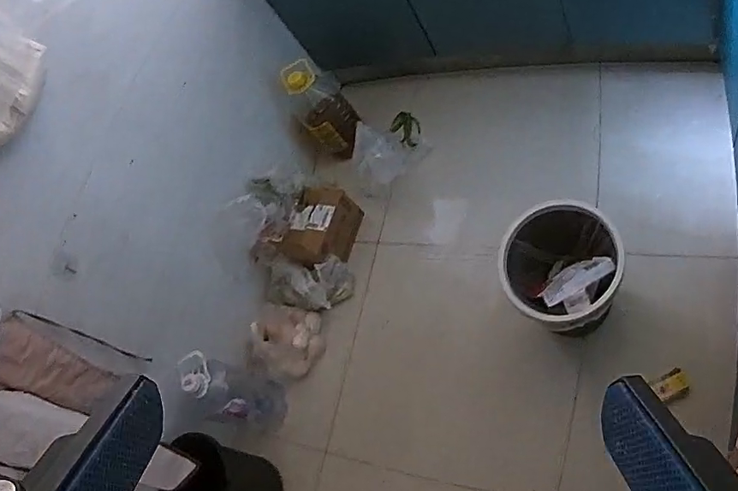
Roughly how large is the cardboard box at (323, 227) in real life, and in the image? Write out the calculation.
Physical span ≈ 22.1 cm
Edges: (307, 265), (340, 189)
Span in the image = √((340 − 307)² + (265 − 189)²) = 83 px
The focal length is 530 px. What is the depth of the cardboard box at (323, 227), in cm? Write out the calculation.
Distance from the camera = focal length × physical span / span in the image = 530 × 22.1 / 83 = 141.1 cm
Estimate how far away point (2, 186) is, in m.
0.793
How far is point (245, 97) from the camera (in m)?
1.380
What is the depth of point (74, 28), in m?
0.901
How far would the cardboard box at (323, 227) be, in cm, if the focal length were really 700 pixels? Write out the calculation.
Distance from the camera = focal length × physical span / span in the image = 700 × 22.1 / 83 = 186.4 cm
